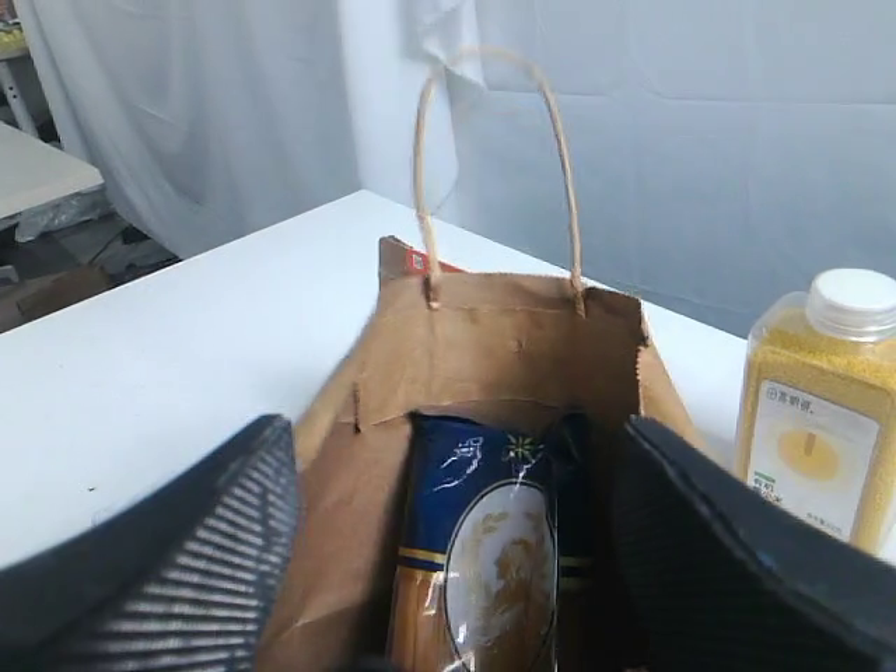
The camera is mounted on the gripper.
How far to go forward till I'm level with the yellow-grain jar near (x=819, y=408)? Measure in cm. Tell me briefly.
22.0 centimetres ahead.
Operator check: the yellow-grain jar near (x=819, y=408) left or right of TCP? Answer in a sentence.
I'm going with right.
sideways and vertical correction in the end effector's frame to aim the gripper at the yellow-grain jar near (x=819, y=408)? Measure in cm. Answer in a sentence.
It's 19.6 centimetres to the right and 10.3 centimetres down.
